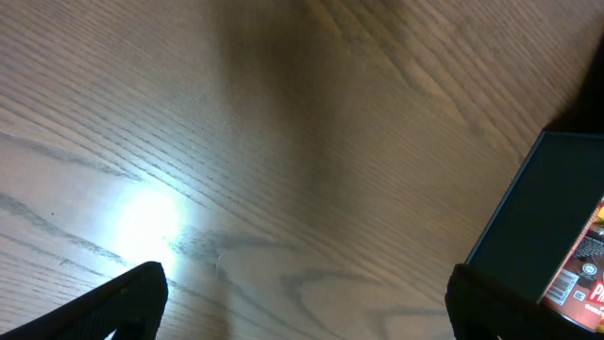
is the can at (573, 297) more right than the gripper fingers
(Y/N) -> Y
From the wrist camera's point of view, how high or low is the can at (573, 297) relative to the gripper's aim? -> About 18.6 cm down.
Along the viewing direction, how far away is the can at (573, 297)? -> About 31.7 cm from the camera.
